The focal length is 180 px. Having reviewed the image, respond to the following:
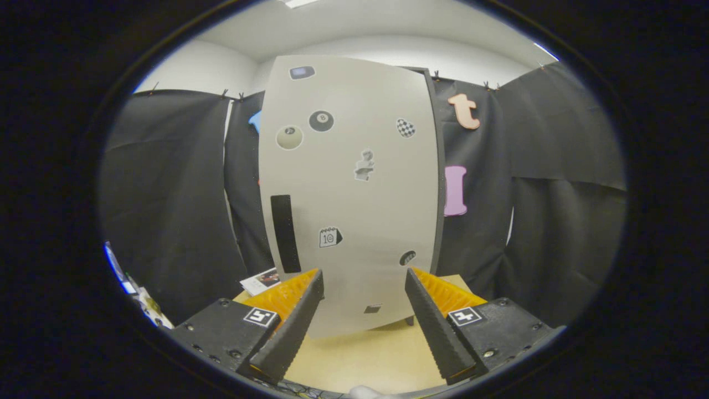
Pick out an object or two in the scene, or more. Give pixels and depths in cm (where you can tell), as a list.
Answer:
- shoe cabinet (354, 183)
- dark vertical handle (285, 233)
- blurred printed card (260, 281): 65.4 cm
- light wooden bench (360, 358)

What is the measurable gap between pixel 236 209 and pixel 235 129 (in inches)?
25.46

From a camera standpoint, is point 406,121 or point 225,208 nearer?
point 406,121

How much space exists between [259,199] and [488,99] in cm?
170.5

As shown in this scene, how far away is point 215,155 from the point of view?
83.5 centimetres

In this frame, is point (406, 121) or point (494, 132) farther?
point (494, 132)

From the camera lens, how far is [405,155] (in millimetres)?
352

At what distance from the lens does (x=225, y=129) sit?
875 millimetres

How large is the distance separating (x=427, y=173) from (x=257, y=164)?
3.261ft

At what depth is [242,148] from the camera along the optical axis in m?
0.940

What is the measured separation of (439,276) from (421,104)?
45.51 inches

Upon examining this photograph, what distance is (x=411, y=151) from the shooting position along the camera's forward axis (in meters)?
0.356

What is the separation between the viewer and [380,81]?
305 mm

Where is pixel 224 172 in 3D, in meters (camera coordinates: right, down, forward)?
(-0.914, -0.225, 0.926)

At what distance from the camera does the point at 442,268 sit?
1.013 m

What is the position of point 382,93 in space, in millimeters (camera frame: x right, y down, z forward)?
(49, -264, 312)

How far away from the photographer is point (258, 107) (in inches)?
36.21
